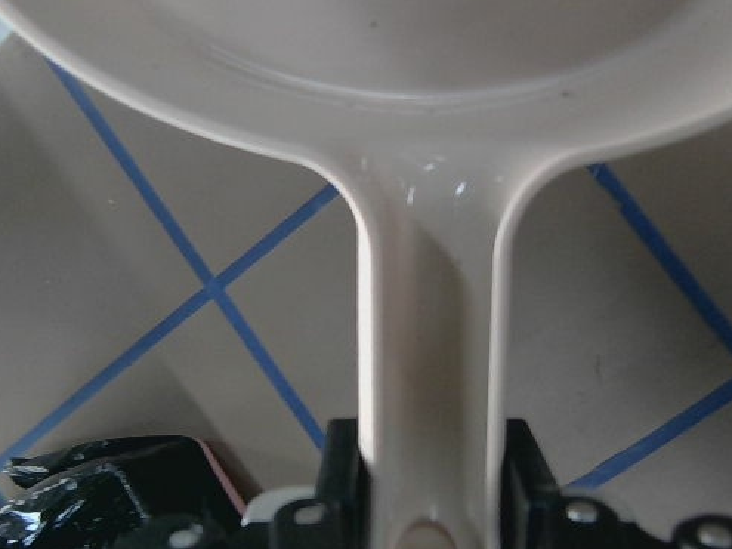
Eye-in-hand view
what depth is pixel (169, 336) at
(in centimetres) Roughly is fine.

Around 46 cm.

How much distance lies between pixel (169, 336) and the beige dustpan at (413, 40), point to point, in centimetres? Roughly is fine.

approx 33 cm

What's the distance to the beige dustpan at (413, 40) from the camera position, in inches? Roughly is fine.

7 in.

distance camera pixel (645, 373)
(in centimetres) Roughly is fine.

Pixel (645, 373) sits about 39 cm away.

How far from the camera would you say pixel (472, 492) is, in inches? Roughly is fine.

That's 6 in.

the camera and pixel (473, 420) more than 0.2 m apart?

No

